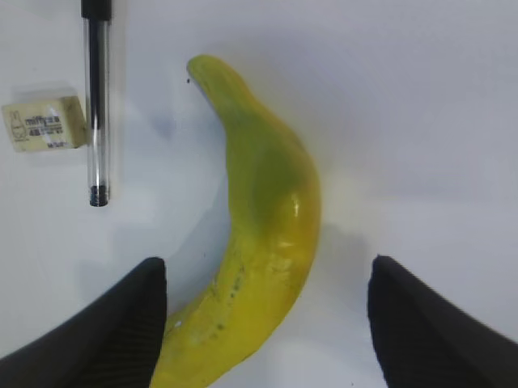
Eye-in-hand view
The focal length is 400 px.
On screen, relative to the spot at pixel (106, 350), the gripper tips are higher.
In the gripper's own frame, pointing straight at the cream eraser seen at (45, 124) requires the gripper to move up.
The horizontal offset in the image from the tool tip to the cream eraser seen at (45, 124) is 3.8 inches left.
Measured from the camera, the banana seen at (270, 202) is 5.4 inches away.
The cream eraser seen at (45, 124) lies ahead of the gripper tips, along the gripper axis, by 2.7 inches.
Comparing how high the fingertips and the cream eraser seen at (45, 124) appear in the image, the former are lower.
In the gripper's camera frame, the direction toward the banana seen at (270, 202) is up.
